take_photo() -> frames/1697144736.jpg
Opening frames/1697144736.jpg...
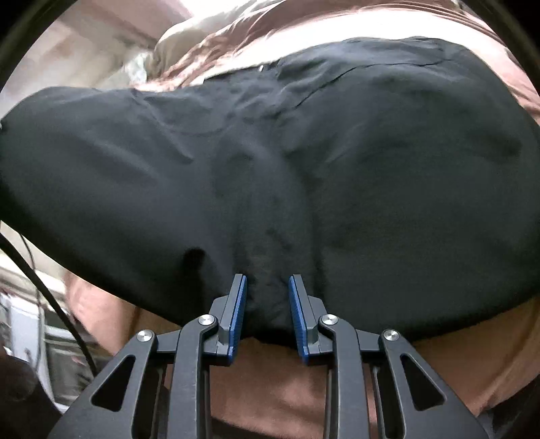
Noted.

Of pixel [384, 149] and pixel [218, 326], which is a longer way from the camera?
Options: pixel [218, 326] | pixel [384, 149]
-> pixel [384, 149]
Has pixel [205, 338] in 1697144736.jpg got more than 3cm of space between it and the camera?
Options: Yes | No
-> Yes
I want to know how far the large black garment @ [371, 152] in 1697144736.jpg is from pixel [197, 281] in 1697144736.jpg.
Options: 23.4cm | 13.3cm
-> 13.3cm
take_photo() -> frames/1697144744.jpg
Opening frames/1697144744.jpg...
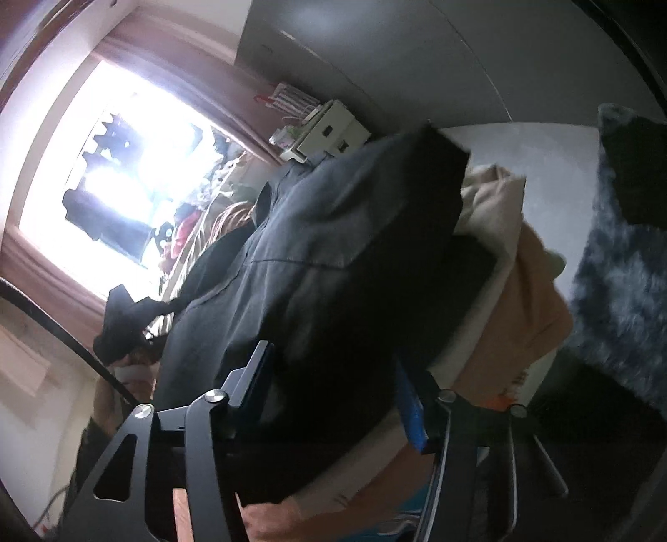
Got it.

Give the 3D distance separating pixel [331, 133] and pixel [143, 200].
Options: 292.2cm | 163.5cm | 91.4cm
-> 163.5cm
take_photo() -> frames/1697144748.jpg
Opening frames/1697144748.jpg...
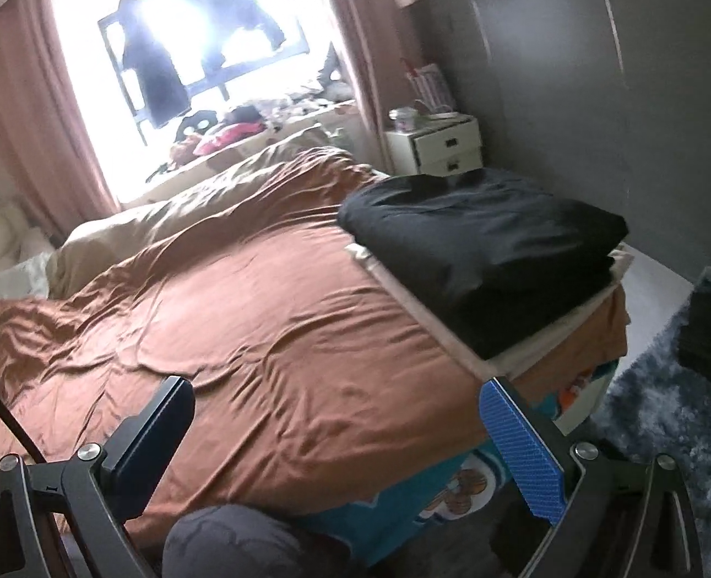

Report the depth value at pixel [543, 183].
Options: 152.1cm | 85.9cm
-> 152.1cm
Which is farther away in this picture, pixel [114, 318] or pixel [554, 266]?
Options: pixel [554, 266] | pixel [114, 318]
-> pixel [114, 318]
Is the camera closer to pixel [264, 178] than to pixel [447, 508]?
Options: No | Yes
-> No
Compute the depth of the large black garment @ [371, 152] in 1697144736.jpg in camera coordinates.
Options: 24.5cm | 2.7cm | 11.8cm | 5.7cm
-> 11.8cm
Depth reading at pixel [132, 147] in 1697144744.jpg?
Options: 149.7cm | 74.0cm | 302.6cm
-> 149.7cm
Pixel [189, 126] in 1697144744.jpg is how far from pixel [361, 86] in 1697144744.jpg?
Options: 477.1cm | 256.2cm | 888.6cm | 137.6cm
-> 137.6cm
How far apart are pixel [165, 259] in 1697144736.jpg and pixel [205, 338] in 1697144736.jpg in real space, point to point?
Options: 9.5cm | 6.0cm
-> 6.0cm
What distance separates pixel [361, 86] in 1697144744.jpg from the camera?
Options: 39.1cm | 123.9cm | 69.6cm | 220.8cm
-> 123.9cm
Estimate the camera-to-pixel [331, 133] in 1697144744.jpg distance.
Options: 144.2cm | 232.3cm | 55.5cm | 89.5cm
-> 144.2cm
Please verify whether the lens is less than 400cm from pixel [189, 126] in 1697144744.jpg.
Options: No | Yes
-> Yes
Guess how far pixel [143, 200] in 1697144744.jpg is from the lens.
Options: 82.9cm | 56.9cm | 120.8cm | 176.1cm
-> 176.1cm
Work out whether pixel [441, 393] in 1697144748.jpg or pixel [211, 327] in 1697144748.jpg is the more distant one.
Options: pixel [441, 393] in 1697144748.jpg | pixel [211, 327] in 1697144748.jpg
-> pixel [211, 327] in 1697144748.jpg
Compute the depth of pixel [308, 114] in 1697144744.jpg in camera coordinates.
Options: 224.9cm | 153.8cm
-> 153.8cm
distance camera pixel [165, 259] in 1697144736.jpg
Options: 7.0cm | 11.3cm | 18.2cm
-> 11.3cm
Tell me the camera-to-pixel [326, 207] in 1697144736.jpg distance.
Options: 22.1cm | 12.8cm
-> 12.8cm
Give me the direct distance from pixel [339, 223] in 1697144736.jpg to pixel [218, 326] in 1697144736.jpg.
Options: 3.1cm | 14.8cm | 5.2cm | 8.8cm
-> 8.8cm
